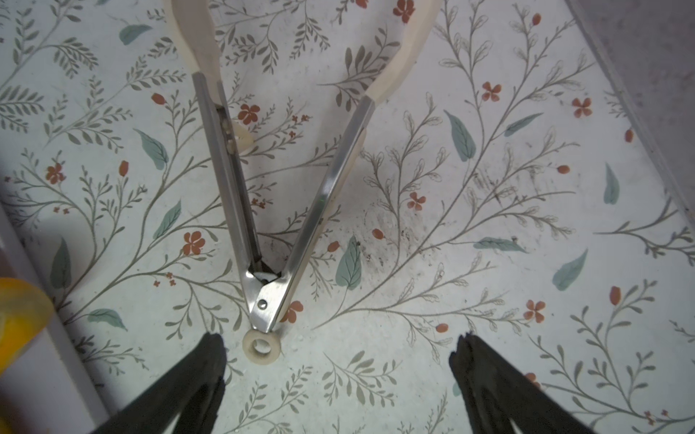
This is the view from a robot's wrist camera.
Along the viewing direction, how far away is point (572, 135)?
roughly 0.165 m
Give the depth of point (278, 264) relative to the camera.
roughly 0.163 m
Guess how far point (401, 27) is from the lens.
roughly 0.169 m
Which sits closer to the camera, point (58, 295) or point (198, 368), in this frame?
point (198, 368)
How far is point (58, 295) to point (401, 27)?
roughly 0.288 m
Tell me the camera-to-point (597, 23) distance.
roughly 0.169 m
